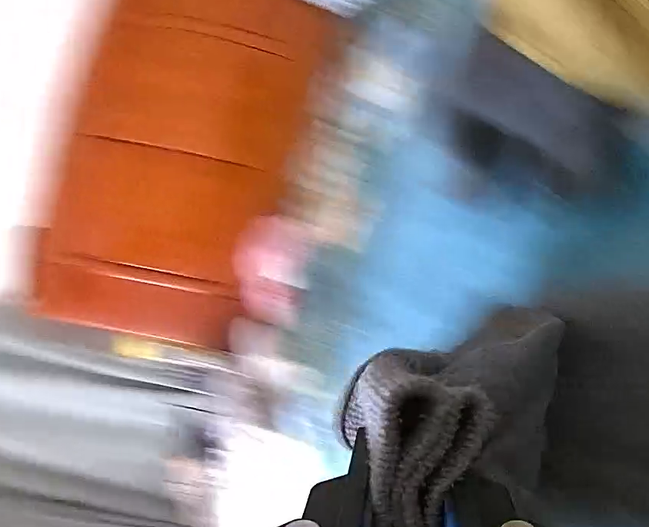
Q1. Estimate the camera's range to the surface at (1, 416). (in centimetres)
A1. About 116.1 cm

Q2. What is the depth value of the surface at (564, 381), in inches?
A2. About 10.0 in

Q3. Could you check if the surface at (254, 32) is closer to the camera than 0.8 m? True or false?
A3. False

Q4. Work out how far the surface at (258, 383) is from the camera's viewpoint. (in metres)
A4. About 0.883 m

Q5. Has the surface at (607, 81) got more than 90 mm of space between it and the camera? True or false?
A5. True

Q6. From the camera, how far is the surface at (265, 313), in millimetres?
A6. About 1006 mm

